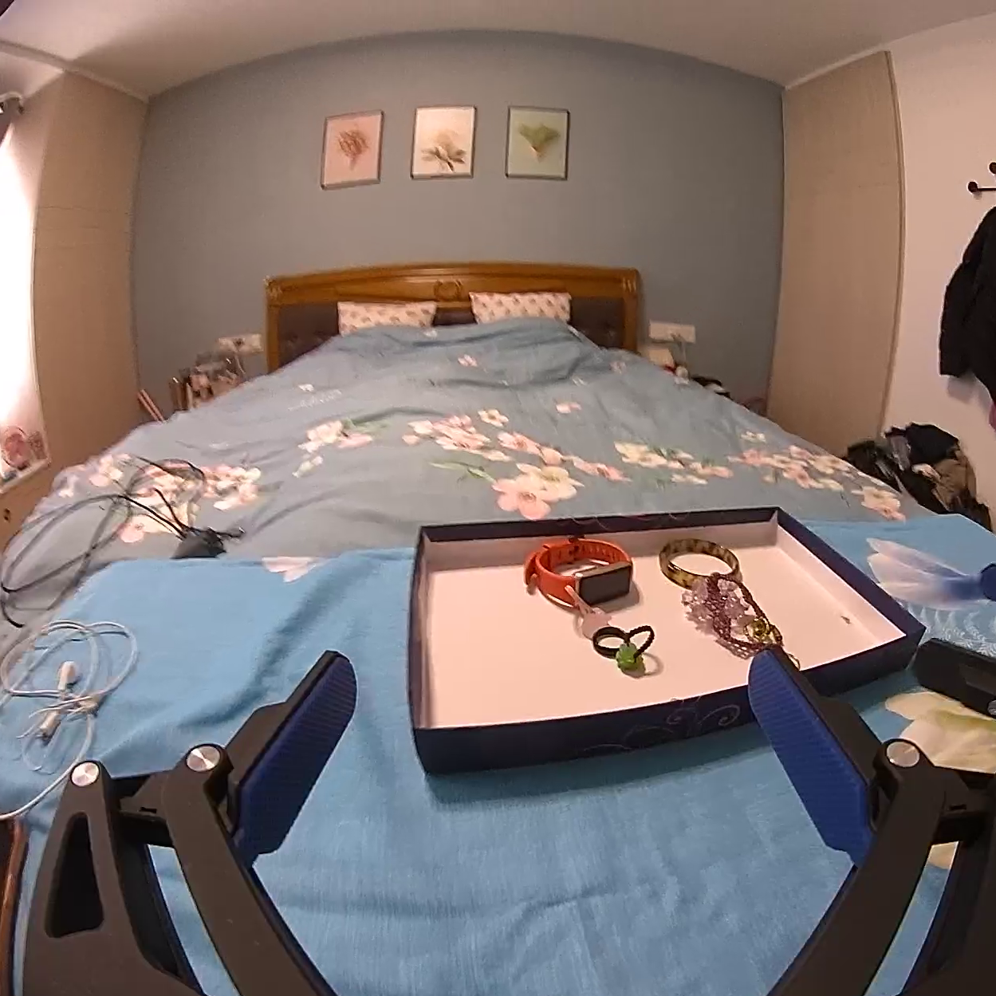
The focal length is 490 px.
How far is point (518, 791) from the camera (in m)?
0.185
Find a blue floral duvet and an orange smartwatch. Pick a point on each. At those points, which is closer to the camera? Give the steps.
Blue floral duvet: at (387, 433), depth ≈ 74.6 cm
Orange smartwatch: at (596, 584), depth ≈ 30.5 cm
Compare the depths: 30.5 < 74.6
Closer to the camera: orange smartwatch
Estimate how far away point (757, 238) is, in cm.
218.5
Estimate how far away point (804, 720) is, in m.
0.080
